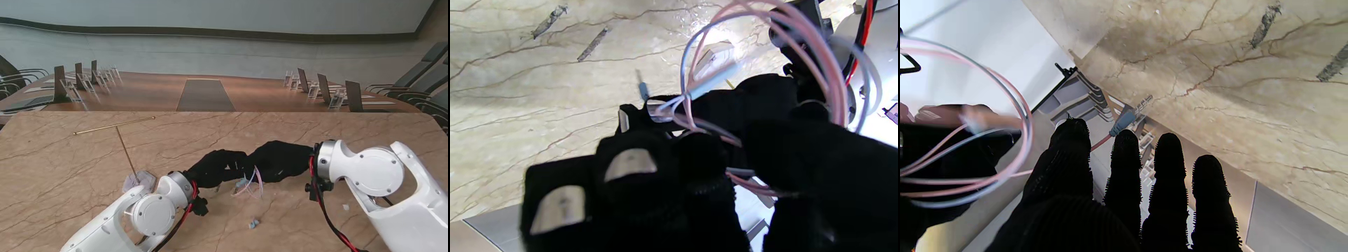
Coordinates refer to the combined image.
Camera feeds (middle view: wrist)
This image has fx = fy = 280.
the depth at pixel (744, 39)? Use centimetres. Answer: Close to 47.5 centimetres.
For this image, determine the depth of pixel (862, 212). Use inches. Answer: 2.0 inches from the camera.
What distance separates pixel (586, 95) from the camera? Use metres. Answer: About 0.367 metres from the camera.
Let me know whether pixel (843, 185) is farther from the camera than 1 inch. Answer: yes
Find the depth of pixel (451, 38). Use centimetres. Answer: 23.3 centimetres from the camera.
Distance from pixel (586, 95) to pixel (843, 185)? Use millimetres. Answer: Straight line: 347 millimetres.
